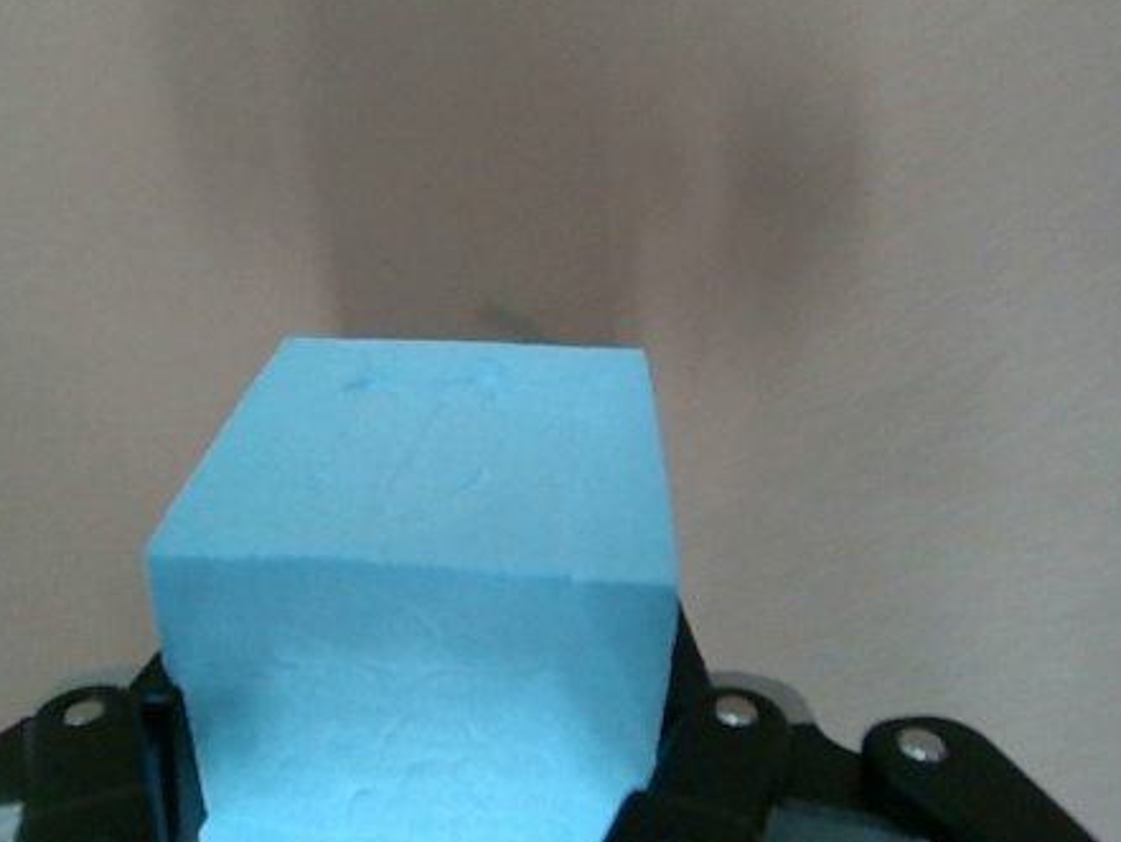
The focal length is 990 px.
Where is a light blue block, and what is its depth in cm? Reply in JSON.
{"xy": [415, 599], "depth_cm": 11.0}
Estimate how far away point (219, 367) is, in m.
0.24
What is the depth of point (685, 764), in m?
0.10
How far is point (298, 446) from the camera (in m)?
0.13
